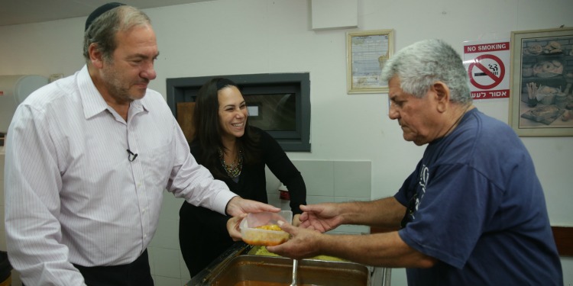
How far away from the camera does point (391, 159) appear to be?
241 cm

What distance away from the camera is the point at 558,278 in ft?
3.47

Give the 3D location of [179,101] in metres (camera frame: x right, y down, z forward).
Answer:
(-0.86, -0.33, 2.79)

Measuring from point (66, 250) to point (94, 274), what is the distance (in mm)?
269

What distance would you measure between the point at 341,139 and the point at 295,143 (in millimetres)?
344

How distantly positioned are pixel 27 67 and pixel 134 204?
2.68 metres

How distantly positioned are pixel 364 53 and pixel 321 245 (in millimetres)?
1563

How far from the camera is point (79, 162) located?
3.84ft

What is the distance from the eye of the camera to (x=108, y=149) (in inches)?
49.4

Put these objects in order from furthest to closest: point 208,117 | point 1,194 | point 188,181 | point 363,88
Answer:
point 1,194 → point 363,88 → point 208,117 → point 188,181

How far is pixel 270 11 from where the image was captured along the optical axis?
2484 millimetres

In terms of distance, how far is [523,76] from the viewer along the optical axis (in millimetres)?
2154

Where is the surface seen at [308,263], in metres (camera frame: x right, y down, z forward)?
(0.10, 0.54, 1.56)

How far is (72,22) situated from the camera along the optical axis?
294 centimetres

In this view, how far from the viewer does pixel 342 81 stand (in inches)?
95.2

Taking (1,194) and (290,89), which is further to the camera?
(1,194)

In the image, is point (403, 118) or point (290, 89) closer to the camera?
point (403, 118)

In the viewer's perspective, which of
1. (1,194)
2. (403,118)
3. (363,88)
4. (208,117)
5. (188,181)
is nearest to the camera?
(403,118)

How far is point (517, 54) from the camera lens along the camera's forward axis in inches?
84.4

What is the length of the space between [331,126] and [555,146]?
139 cm

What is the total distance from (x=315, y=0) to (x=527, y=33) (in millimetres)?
1316

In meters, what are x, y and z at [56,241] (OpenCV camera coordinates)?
(-0.70, 0.30, 1.06)

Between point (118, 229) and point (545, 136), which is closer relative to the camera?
point (118, 229)
